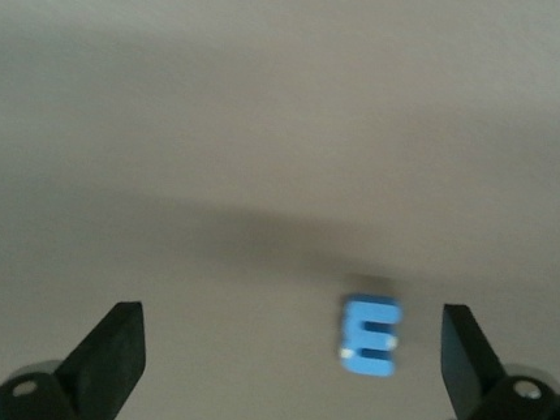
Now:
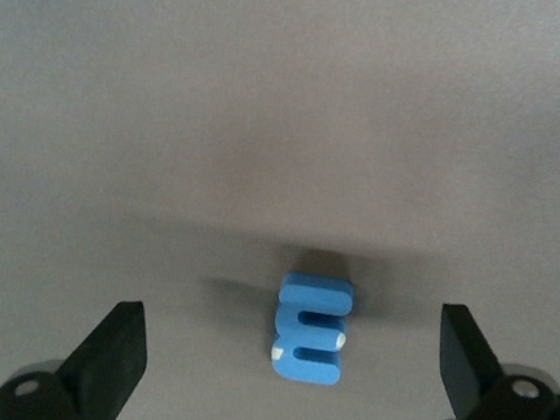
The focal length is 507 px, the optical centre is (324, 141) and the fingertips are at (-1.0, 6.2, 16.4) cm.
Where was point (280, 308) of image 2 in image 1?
[347, 318]
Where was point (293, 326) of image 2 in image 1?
[357, 333]
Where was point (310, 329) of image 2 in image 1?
[370, 334]
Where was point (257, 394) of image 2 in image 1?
[328, 384]
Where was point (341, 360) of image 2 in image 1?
[394, 357]
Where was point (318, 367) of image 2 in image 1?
[376, 362]
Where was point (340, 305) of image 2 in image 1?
[391, 315]
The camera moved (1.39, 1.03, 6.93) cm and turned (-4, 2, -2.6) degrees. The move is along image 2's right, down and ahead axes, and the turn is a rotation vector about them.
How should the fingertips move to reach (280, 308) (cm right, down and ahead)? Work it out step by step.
Match in image 1: (347, 318)
Lens distortion: small
With the camera's turn undone = (347, 318) rotated by (4, -2, 2.6) degrees = (322, 280)
Parallax in x = 322 − 280 = 42 px
Pixels from centre = 322 − 324 = -2 px
Depth = (focal length × move right − pixels from centre × move ahead) / parallax = (507 × 1.39 − (-2) × 6.93) / 42 = (704.73 − (-13.86)) / 42 = 718.59 / 42 = 17.1 cm
Right of the camera = (x − centre x) × depth / focal length = (280 − 324) × 17.1 / 507 = -1.5 cm
Down from the camera = (y − centre y) × depth / focal length = (308 − 141) × 17.1 / 507 = 5.6 cm
Offset = (right, down, depth) − fingertips = (-1.5, 5.6, 17.1) − (-1.0, 6.2, 16.4) = (-0.5, -0.6, 0.7) cm
Would the fingertips close on that exact spot? maybe
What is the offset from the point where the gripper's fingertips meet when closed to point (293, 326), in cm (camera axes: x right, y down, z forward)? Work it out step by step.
Match in image 1: (357, 333)
Lens distortion: small
With the camera's turn undone = (357, 333) rotated by (4, -2, 2.6) degrees = (331, 294)
Parallax in x = 331 − 293 = 38 px
Pixels from centre = 331 − 324 = 7 px
Depth = (focal length × move right − pixels from centre × move ahead) / parallax = (507 × 1.39 − 7 × 6.93) / 38 = (704.73 − 48.51) / 38 = 656.22 / 38 = 17.3 cm
Right of the camera = (x − centre x) × depth / focal length = (293 − 324) × 17.3 / 507 = -1.1 cm
Down from the camera = (y − centre y) × depth / focal length = (326 − 141) × 17.3 / 507 = 6.3 cm
Offset = (right, down, depth) − fingertips = (-1.1, 6.3, 17.3) − (-1.0, 6.2, 16.4) = (-0.1, 0.1, 0.9) cm
Would the fingertips close on that exact spot? maybe
